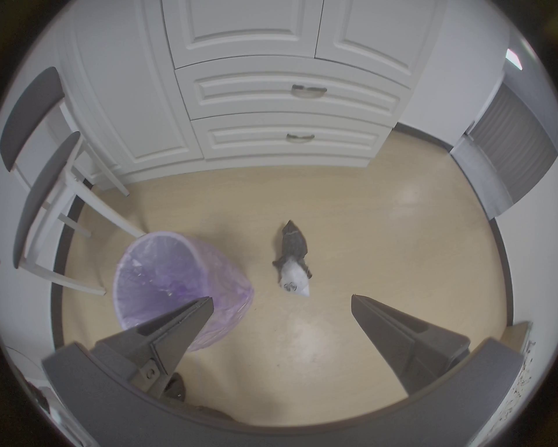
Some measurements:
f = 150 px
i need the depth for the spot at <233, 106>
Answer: 0.401 meters
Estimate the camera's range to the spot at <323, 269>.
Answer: 0.485 meters
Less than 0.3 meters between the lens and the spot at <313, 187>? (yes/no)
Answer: no
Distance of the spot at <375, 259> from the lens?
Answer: 0.507 meters
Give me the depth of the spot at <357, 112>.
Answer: 0.438 meters
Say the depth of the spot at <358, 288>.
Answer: 0.458 meters
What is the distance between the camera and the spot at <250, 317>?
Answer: 0.406 meters
